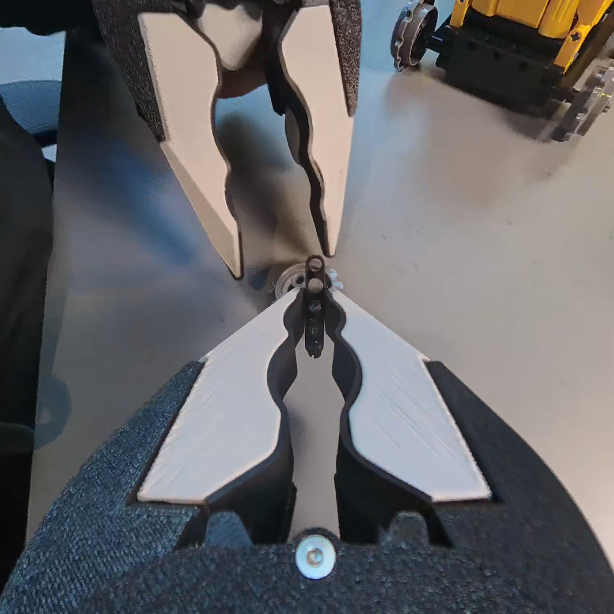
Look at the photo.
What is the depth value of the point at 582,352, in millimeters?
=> I'd estimate 168 millimeters.
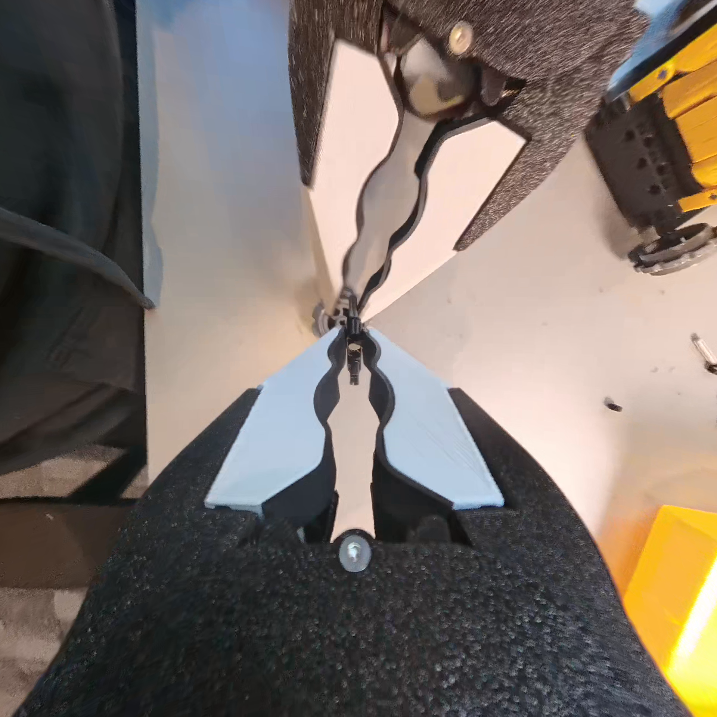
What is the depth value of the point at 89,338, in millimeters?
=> I'd estimate 179 millimeters.
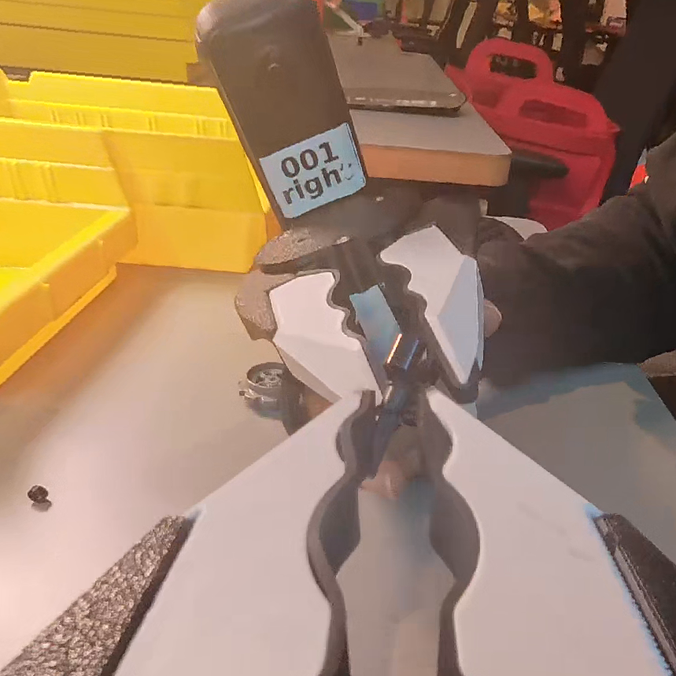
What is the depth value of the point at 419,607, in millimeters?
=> I'd estimate 235 millimeters.
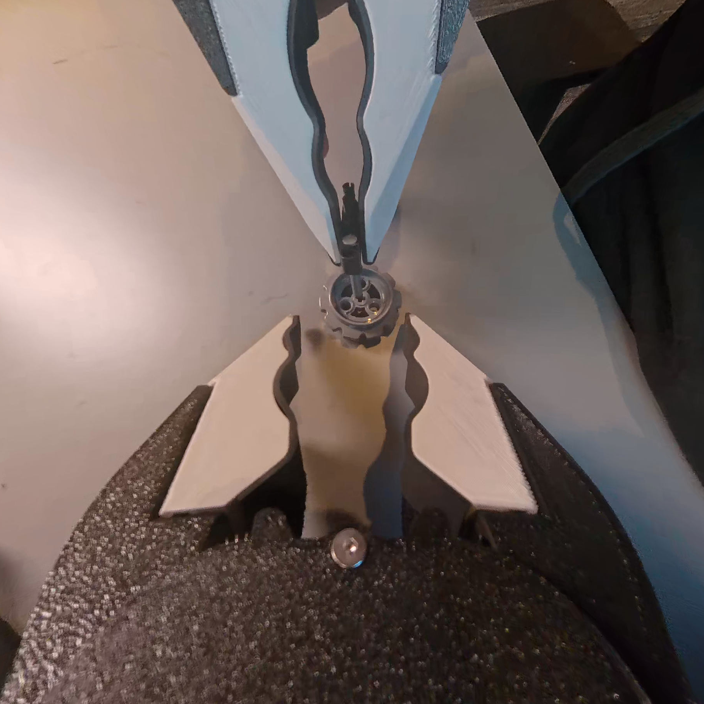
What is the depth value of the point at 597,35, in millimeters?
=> I'd estimate 306 millimeters.
